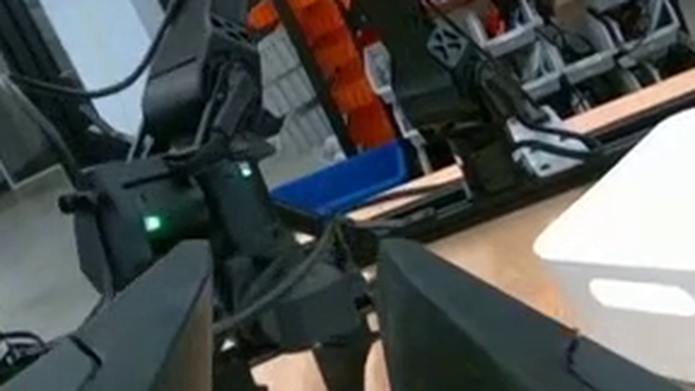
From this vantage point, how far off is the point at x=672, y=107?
approx. 0.786 m
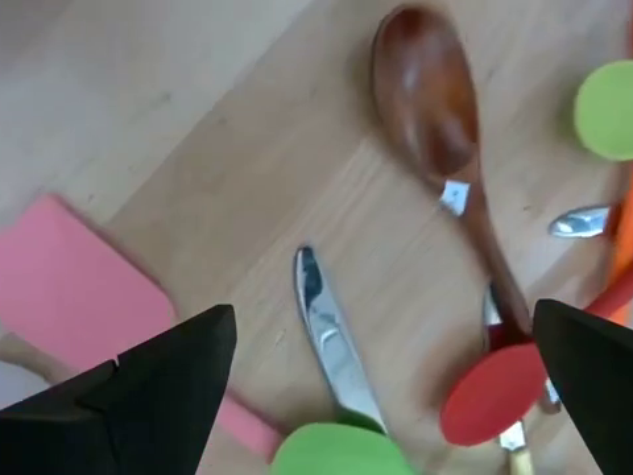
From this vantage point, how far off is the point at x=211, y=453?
approx. 0.169 m
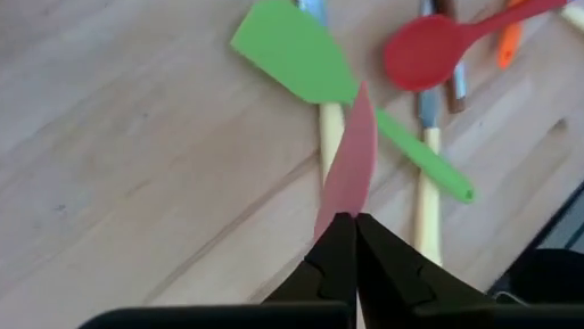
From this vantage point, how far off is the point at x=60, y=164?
approx. 0.161 m
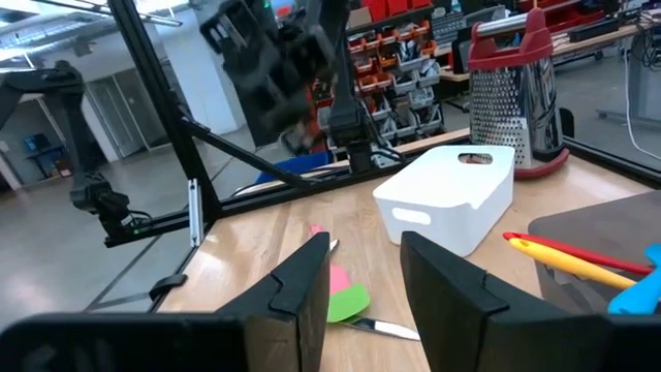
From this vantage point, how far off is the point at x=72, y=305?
approx. 2.305 m
